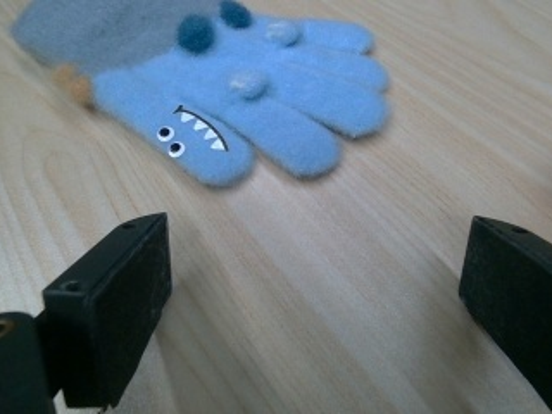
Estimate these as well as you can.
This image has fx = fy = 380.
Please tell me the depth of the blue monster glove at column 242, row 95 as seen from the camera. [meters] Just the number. 0.126
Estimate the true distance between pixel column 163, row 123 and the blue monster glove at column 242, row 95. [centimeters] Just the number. 2.8
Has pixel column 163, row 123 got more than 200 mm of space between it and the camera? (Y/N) N
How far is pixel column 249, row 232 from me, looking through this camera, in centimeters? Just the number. 11.1
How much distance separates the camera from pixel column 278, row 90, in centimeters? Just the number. 12.9
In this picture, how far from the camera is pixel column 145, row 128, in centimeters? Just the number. 12.2
